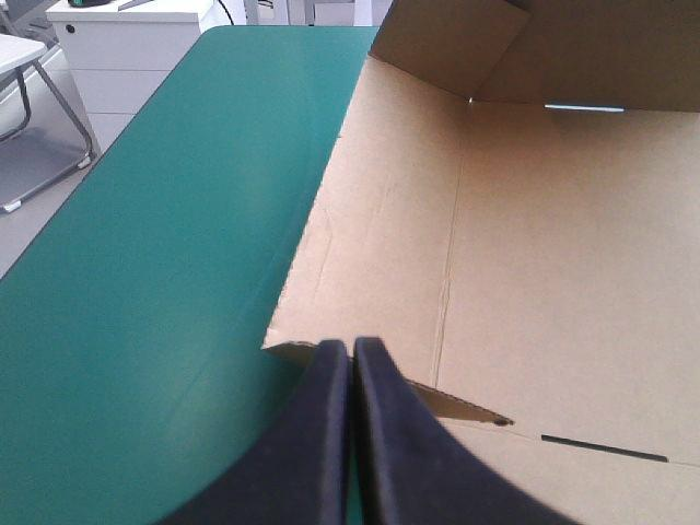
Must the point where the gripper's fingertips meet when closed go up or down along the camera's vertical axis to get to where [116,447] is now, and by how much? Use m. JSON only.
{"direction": "down", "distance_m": 0.077}

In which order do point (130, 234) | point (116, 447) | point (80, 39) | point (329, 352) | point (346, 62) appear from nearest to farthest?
point (329, 352) < point (116, 447) < point (130, 234) < point (346, 62) < point (80, 39)

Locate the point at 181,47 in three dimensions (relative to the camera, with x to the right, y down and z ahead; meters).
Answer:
(-0.411, -0.471, 1.361)

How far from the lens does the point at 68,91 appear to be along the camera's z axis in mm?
2087

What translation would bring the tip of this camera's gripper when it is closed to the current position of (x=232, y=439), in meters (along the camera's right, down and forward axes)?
(-0.060, 0.073, 0.159)

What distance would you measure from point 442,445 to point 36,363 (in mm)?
315

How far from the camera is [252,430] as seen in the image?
283 millimetres

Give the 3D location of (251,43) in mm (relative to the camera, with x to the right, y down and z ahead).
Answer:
(-117, -240, 675)

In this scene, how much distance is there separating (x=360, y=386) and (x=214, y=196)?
1.194 feet

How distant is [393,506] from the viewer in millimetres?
61

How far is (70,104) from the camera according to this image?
6.641 ft

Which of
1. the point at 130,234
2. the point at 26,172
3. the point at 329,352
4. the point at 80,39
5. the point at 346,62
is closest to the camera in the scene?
the point at 329,352

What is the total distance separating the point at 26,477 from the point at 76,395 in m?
0.046

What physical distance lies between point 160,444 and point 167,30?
4.163 feet

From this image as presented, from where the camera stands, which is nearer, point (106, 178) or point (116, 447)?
point (116, 447)

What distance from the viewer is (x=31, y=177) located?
1736 mm

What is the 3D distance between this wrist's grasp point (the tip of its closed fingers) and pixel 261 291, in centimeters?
24.3

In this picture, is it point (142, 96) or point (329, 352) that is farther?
point (142, 96)

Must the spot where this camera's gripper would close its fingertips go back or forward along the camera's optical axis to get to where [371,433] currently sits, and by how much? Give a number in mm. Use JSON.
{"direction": "back", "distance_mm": 39}

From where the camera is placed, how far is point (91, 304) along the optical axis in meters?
0.353

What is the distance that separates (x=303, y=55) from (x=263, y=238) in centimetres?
33.1

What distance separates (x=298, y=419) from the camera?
0.274ft

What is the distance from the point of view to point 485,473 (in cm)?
6.9

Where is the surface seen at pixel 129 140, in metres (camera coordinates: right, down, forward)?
(-0.201, -0.089, 0.507)

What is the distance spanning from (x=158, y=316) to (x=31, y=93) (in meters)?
2.232

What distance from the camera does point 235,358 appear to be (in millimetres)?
317

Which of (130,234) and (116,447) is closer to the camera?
(116,447)
